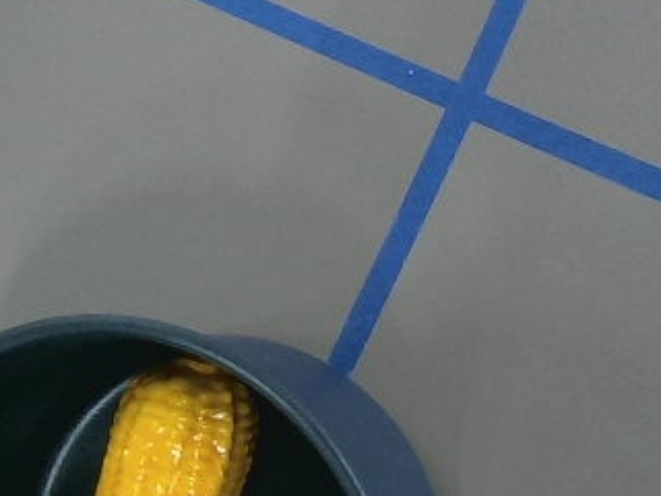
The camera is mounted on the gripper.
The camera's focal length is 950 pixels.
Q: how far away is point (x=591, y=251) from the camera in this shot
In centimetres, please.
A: 30.8 centimetres
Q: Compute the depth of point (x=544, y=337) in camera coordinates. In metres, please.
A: 0.311 metres
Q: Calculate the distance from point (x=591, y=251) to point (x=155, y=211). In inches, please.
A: 6.3 inches
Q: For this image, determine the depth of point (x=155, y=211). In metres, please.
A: 0.360 metres
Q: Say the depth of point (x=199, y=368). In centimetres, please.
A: 32.6 centimetres
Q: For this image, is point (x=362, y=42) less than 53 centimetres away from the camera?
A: yep
